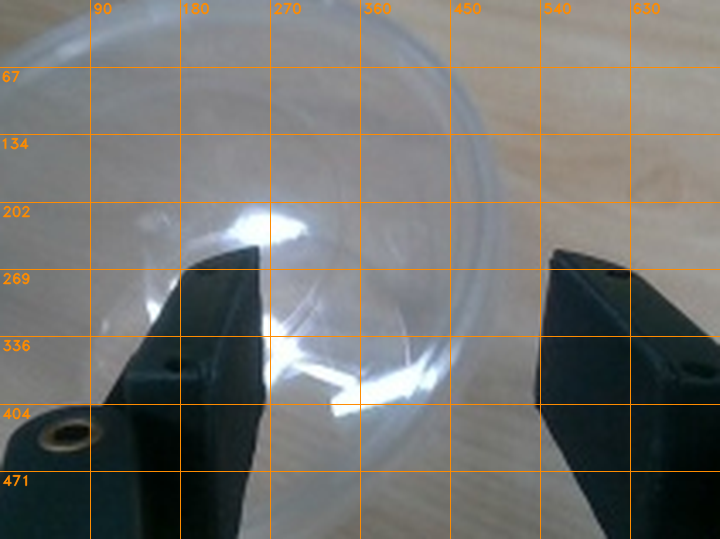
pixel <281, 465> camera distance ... 17 centimetres
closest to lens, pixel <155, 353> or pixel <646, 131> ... Pixel <155, 353>
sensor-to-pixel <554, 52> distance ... 23 centimetres
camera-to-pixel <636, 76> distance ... 22 centimetres
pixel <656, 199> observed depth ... 19 centimetres
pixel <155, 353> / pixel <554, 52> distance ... 19 centimetres
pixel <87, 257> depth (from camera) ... 20 centimetres
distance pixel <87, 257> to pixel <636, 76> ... 16 centimetres
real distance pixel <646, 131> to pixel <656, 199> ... 2 centimetres
